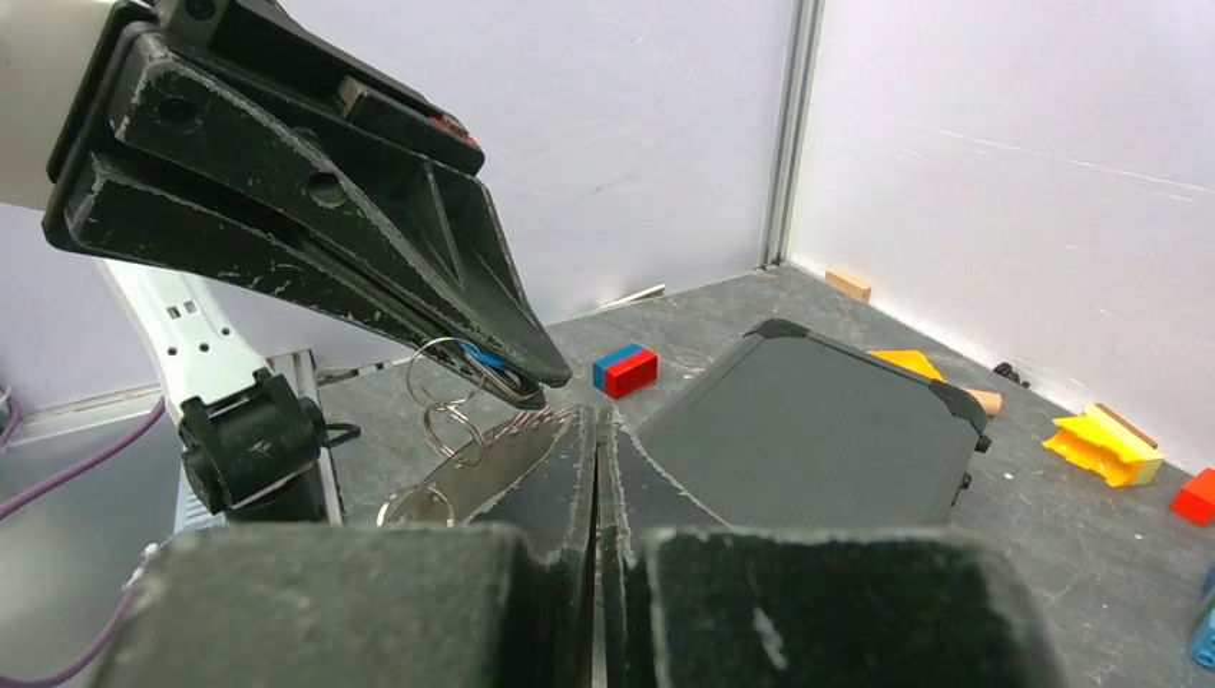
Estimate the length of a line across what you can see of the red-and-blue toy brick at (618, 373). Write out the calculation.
Actual span ≈ 7.4 cm
Opposite edges: (594, 386), (654, 356)
Apparent span = √((654 - 594)² + (386 - 356)²) = 67 px
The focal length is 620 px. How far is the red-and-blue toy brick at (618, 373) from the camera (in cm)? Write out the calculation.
Depth = focal length · actual span / apparent span = 620 · 7.4 / 67 = 68.5 cm
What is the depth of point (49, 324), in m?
0.628
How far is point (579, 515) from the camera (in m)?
0.082
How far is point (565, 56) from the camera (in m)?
0.741
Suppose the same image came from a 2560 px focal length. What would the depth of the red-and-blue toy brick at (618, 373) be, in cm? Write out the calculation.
Depth = focal length · actual span / apparent span = 2560 · 7.4 / 67 = 282.7 cm
